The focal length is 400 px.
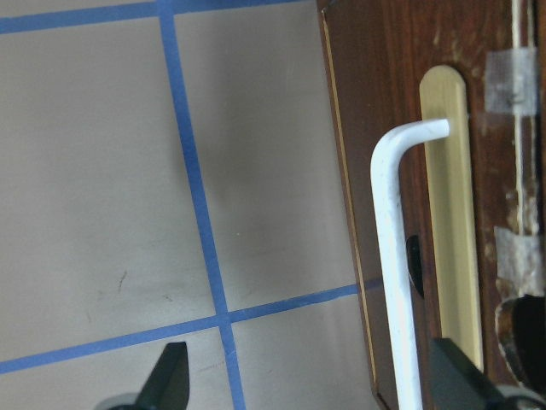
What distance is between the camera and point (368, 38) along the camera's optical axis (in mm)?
223

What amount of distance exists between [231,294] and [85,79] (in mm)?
194

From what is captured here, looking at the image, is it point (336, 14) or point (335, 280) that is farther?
point (335, 280)

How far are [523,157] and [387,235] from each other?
0.06m

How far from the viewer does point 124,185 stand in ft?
0.96

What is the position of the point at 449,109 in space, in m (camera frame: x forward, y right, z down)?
(0.156, 0.069, -0.038)

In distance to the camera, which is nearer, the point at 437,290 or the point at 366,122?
the point at 437,290

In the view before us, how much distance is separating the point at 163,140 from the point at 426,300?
0.21 m

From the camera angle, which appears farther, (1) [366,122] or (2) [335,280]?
(2) [335,280]

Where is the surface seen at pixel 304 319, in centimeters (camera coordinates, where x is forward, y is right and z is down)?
(34.2, 2.6, 9.8)

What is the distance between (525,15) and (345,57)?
153mm

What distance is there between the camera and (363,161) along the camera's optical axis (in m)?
0.27

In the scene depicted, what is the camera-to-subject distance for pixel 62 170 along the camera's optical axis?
284mm

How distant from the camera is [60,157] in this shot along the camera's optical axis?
11.10 inches

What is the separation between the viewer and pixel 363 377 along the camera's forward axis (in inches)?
14.39

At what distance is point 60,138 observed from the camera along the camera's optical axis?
0.916ft

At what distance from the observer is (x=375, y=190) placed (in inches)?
6.52

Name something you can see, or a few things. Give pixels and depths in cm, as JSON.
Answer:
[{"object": "white bent-rod handle", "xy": [388, 257], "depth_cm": 17.1}]
